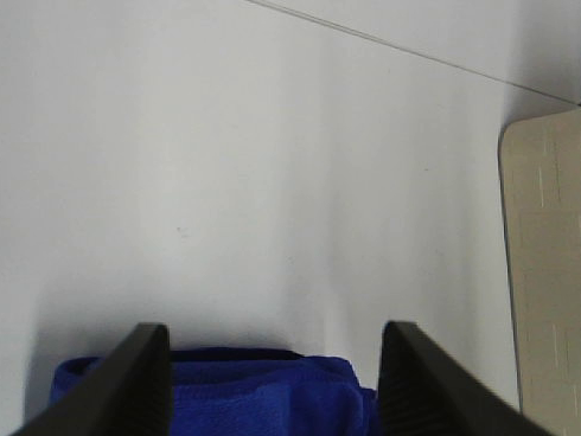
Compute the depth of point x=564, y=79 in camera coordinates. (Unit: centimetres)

59.2 centimetres

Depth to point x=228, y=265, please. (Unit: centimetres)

30.5 centimetres

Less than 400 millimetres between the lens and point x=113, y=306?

yes

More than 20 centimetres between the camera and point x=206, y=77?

yes

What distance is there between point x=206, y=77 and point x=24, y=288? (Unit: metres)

0.135 metres

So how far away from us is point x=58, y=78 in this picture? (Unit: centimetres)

24.2 centimetres

